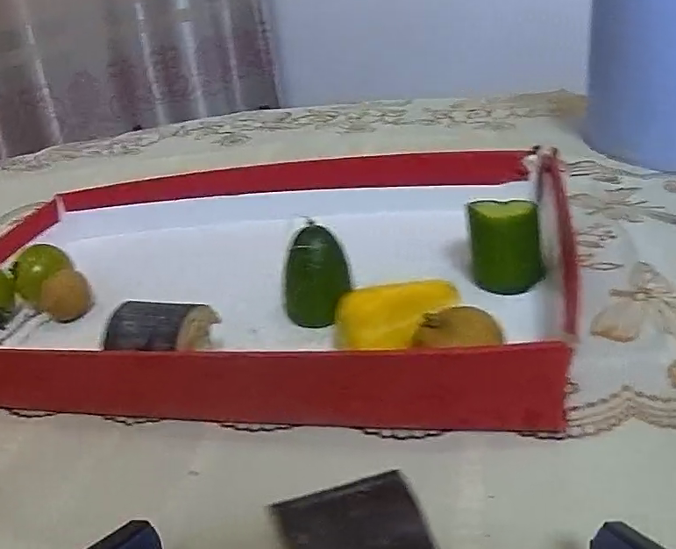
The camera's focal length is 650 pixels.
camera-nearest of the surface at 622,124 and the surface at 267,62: The surface at 622,124
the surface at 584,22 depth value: 108.4 centimeters
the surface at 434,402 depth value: 20.3 centimeters
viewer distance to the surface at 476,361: 19.2 centimeters
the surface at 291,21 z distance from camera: 137.8 centimeters
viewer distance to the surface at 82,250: 40.6 centimeters
